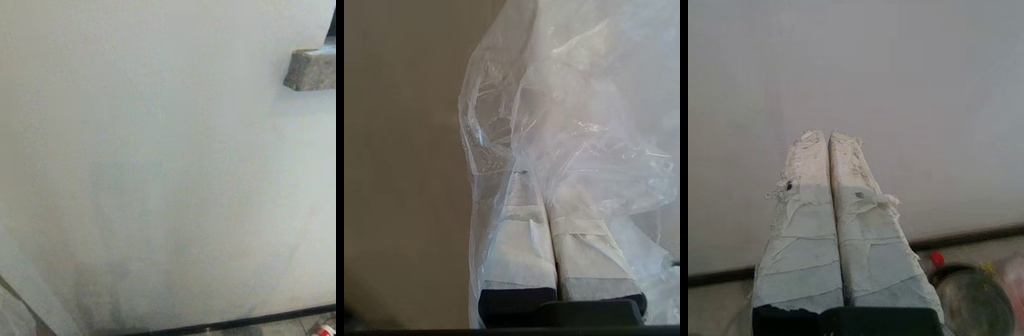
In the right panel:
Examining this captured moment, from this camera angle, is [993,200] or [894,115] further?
[993,200]

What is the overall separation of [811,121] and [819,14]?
15.7cm

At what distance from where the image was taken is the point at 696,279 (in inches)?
30.39

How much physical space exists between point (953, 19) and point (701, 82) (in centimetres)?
32.0

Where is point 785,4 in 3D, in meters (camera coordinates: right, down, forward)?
(-0.078, -0.180, 0.371)

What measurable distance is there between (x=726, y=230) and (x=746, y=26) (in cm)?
42.3

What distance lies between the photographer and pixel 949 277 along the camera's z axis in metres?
0.773

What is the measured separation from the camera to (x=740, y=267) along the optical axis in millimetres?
782

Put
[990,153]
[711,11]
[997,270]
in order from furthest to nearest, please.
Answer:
[997,270] > [990,153] > [711,11]

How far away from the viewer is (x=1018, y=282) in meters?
0.774

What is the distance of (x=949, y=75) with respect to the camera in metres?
0.506

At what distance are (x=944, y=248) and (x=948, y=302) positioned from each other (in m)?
0.172

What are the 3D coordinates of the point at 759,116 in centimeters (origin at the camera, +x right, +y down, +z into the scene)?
(-13.5, -7.2, 47.2)

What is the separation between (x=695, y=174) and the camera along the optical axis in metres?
0.521

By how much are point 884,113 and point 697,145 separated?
28.1 cm

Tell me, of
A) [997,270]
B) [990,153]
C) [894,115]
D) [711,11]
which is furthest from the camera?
[997,270]

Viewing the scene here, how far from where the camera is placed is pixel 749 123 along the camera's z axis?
1.563 ft

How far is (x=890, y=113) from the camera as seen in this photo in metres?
0.532

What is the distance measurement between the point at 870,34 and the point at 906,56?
6.1 cm

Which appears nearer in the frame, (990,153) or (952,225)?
(990,153)

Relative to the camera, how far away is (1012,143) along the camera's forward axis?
2.163ft

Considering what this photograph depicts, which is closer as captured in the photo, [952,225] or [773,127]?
[773,127]

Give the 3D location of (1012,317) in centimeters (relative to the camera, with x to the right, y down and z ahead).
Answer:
(29.6, 28.9, 72.9)
